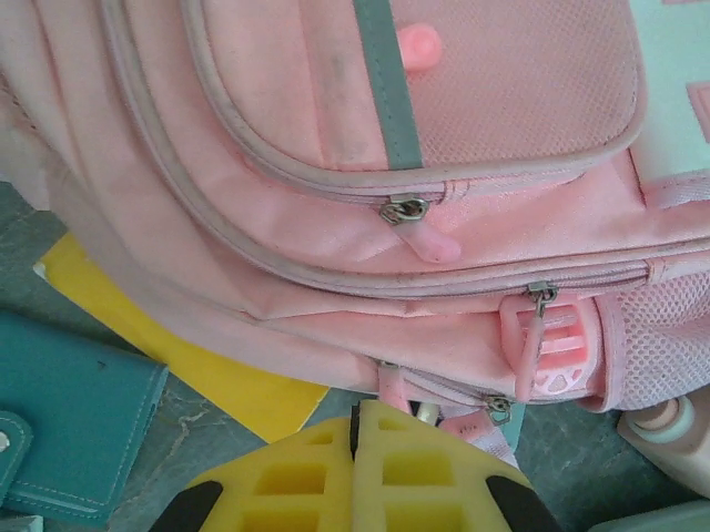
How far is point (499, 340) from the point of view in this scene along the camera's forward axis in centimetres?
16.7

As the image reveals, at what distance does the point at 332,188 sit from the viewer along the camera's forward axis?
0.428ft

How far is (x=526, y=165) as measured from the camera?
13.4 centimetres

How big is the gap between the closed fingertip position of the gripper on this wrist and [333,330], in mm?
60

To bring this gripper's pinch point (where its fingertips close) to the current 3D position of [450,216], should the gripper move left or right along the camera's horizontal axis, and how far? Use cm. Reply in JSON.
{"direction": "right", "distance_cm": 3.4}

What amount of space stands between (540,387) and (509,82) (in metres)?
0.112

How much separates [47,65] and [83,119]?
0.020 m

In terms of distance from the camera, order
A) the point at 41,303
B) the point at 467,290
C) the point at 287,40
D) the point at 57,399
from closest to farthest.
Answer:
the point at 287,40 < the point at 467,290 < the point at 57,399 < the point at 41,303

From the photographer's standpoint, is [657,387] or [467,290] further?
[657,387]

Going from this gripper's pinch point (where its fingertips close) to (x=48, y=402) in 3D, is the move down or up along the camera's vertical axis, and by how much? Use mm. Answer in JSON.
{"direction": "down", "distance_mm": 22}

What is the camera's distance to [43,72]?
0.139 metres

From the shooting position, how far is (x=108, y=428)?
0.184m

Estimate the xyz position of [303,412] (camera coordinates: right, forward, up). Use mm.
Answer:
(-23, 213, -71)

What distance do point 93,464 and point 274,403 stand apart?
7.9 cm

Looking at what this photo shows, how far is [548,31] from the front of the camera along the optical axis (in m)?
0.145

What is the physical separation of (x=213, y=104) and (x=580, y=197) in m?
0.131

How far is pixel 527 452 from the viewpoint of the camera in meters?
0.262

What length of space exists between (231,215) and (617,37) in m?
0.144

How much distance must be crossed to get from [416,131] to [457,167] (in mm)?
17

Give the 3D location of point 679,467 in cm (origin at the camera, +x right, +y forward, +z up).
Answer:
(19.1, 25.1, -11.6)

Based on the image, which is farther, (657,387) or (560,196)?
(657,387)

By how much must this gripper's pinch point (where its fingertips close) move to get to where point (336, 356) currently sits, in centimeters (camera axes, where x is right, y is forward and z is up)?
(-0.6, 7.4, 0.0)

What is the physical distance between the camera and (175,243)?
14.8cm

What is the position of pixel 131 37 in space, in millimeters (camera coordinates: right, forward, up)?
(-67, 132, 70)

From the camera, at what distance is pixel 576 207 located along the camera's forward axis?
0.159 m

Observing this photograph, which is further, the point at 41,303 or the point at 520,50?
the point at 41,303

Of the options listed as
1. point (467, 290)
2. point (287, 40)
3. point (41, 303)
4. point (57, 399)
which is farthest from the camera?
point (41, 303)
